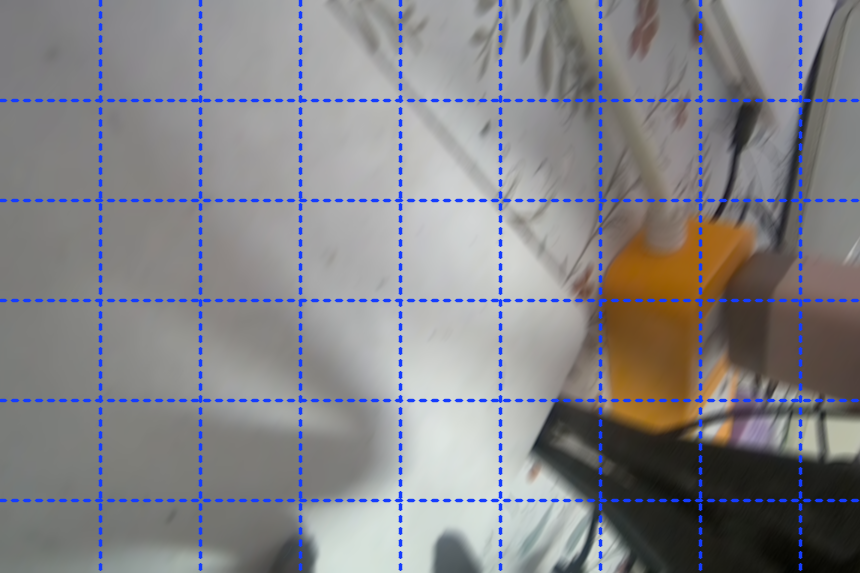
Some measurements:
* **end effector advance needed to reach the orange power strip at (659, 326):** 73mm.
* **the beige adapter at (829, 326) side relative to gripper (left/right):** Right.
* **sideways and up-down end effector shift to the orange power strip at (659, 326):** Right: 92mm / up: 8mm.
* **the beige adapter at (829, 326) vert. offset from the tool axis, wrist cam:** Up: 14mm.
